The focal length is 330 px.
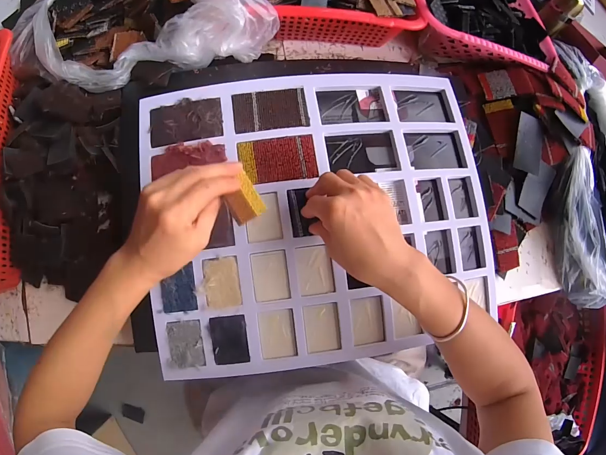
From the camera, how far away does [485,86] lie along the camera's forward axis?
0.44 m

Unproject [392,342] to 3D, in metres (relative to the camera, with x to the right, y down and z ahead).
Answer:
(0.105, 0.128, 0.356)

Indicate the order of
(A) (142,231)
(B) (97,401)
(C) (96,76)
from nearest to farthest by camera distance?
1. (A) (142,231)
2. (C) (96,76)
3. (B) (97,401)

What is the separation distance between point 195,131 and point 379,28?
302mm

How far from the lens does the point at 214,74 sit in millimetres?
395

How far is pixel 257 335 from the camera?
344 mm

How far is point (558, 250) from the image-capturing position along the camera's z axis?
0.45 m

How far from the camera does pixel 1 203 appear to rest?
29.8 cm

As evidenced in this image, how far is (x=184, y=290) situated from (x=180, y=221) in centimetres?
12.2

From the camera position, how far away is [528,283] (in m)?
0.46

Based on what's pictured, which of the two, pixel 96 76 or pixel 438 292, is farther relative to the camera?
pixel 96 76

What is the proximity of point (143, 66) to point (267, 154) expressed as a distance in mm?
217

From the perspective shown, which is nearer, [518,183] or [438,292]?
[438,292]

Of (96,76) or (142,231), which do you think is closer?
(142,231)

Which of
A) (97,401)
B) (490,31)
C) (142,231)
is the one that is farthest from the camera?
(97,401)

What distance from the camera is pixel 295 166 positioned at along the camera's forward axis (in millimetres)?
372

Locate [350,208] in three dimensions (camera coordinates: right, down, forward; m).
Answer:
(0.040, -0.017, 0.282)

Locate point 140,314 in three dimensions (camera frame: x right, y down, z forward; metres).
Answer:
(-0.181, 0.097, 0.334)

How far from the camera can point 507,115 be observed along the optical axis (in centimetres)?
42.9

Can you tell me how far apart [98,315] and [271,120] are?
282mm

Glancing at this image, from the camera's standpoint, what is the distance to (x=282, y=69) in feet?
1.34

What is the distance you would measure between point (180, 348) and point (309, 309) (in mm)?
148

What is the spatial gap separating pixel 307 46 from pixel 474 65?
0.28m
